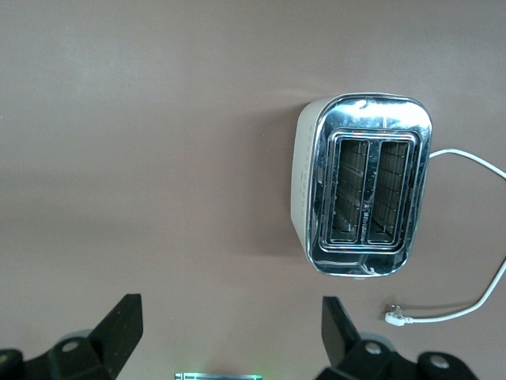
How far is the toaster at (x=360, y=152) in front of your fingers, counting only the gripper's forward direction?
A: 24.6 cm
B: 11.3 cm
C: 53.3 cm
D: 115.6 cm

A

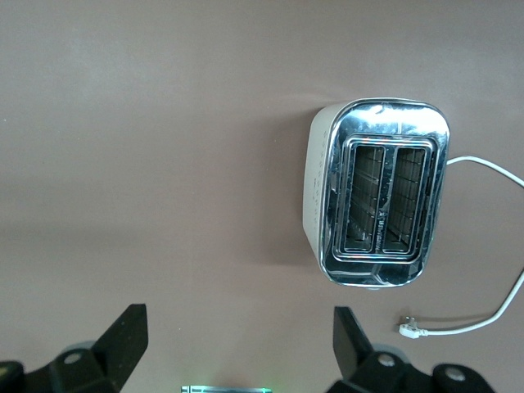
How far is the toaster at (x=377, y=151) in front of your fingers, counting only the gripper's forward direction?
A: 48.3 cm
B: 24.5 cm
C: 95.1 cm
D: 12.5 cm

B

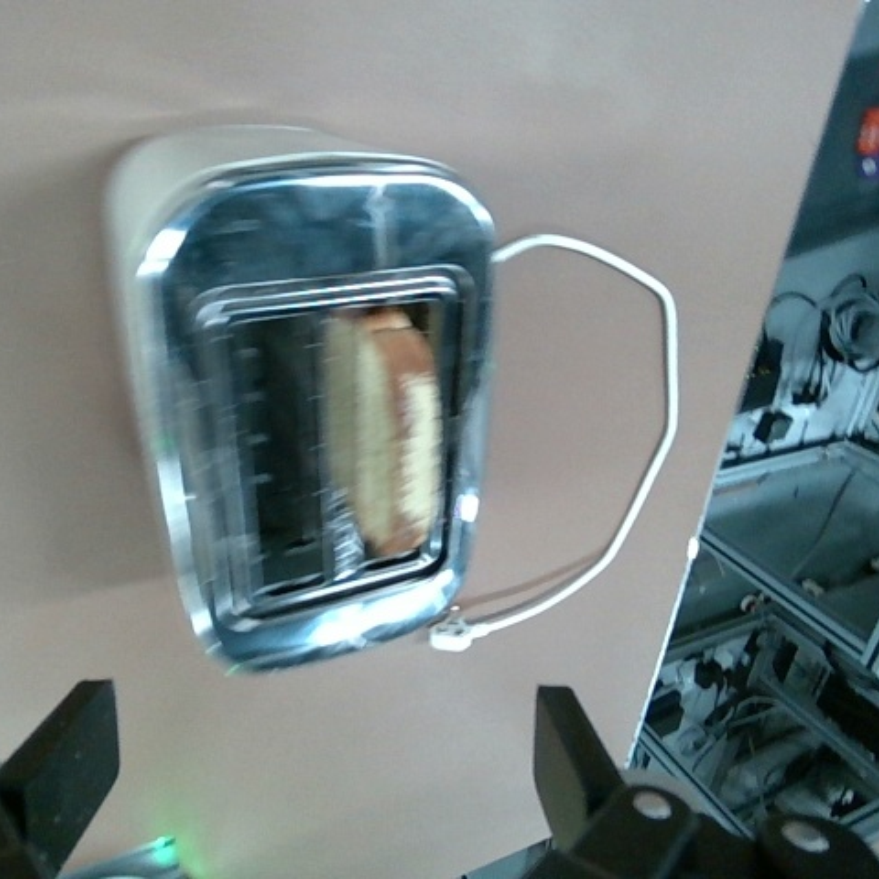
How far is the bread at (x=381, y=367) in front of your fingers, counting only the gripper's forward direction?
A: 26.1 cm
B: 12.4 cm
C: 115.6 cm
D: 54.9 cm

B

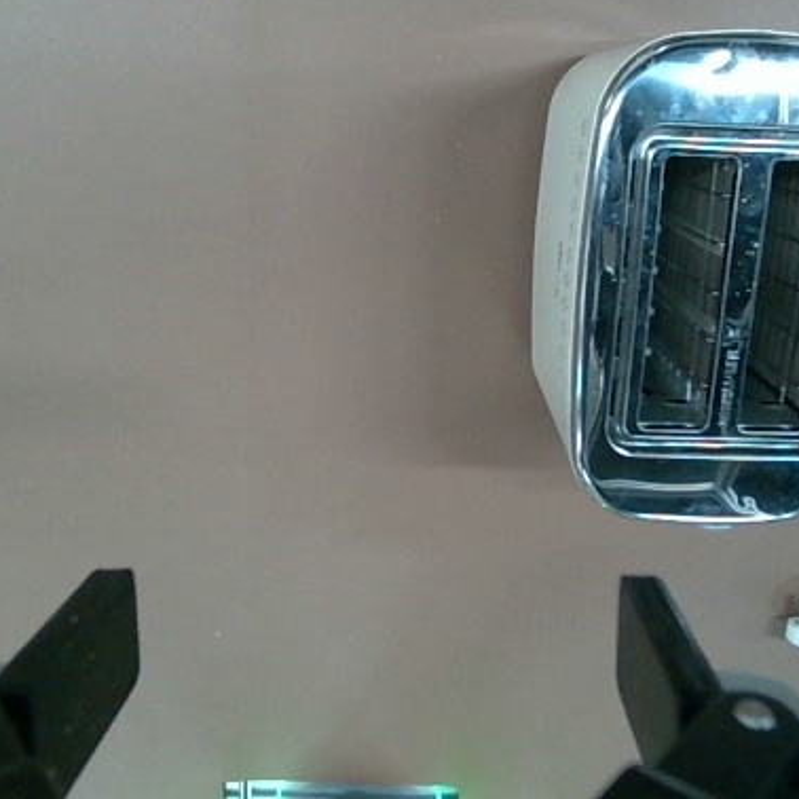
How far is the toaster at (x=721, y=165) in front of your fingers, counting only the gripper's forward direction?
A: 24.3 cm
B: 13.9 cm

A

